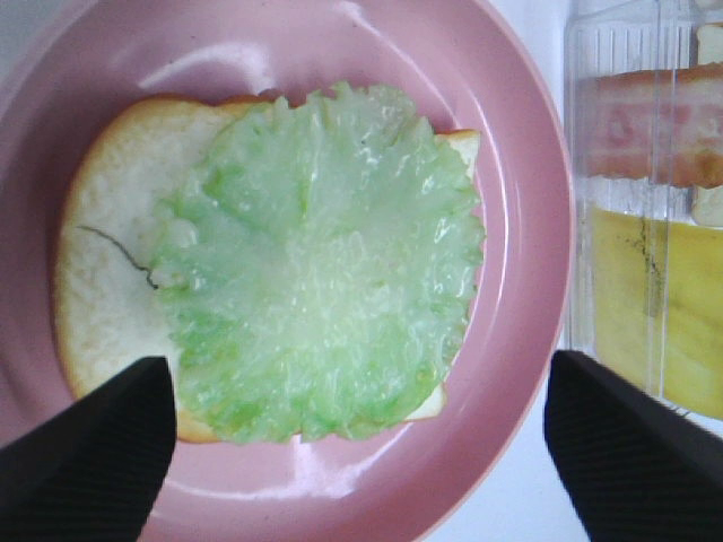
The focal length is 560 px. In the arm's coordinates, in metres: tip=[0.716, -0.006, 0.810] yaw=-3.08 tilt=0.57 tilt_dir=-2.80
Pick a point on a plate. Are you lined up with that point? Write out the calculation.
Plate: at (106, 55)
Spot straight below the gripper: (266, 322)
Offset right in the image ≈ -0.035 m
Offset up in the image ≈ 0.071 m
Image right, in the arm's axes = (cos(yaw), sin(yaw)) = (cos(-3.08), sin(-3.08)) = (-0.998, -0.062)
Image up, in the arm's axes = (-sin(yaw), cos(yaw)) = (0.062, -0.998)
Move = offset right * image right + offset up * image up = -0.035 * (-0.998, -0.062) + 0.071 * (0.062, -0.998) = (0.039, -0.069) m
Target = tip + move = (0.716, -0.006) + (0.039, -0.069) = (0.755, -0.075) m
Distance to move = sqrt(0.039^2 + (-0.069)^2) = 0.079 m
Lined up (within 0.02 m)? 0.079 >= 0.02, so no
